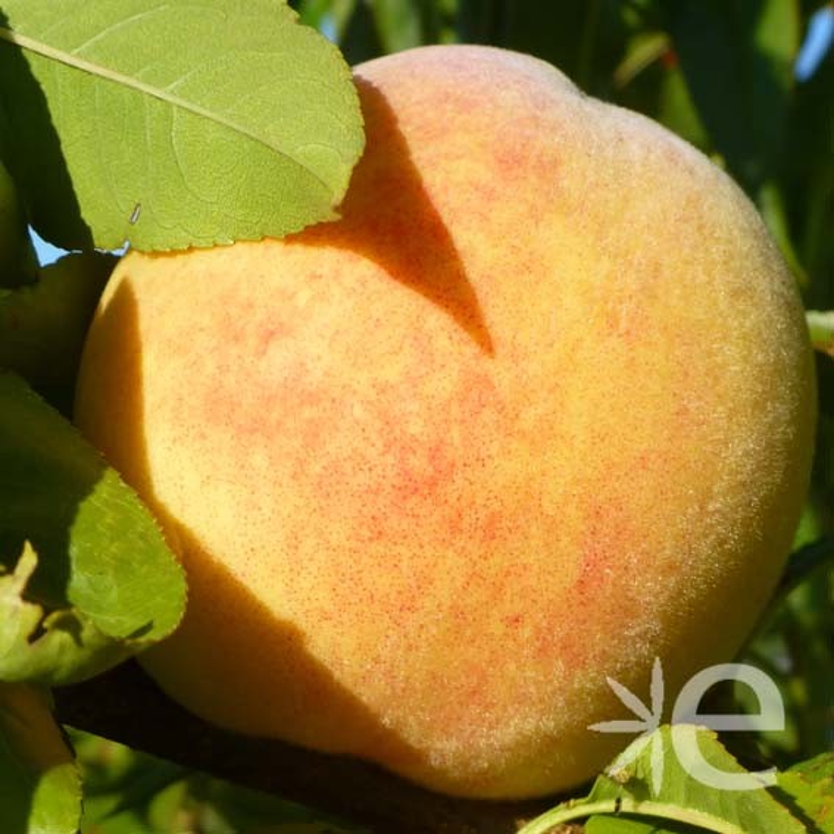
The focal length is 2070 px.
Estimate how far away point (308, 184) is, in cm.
20.2
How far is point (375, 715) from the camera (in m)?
0.211
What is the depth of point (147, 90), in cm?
21.1
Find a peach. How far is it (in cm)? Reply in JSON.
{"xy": [467, 434], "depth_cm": 20.1}
